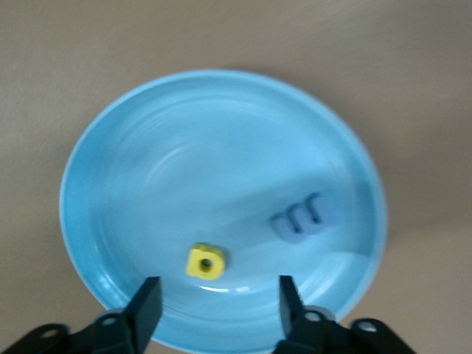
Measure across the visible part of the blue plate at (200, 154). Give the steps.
Real span ≈ 19.2 cm
Opposite edges: (60, 212), (385, 212)
Apparent span = 385 - 60 = 325 px
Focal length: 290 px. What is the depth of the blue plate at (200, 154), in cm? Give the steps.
Depth = focal length · real span / apparent span = 290 · 19.2 / 325 = 17.1 cm
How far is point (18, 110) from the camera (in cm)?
18.0
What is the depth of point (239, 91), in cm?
15.6
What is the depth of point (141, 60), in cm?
16.5
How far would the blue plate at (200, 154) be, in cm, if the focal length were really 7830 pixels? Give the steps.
Depth = focal length · real span / apparent span = 7830 · 19.2 / 325 = 462.6 cm
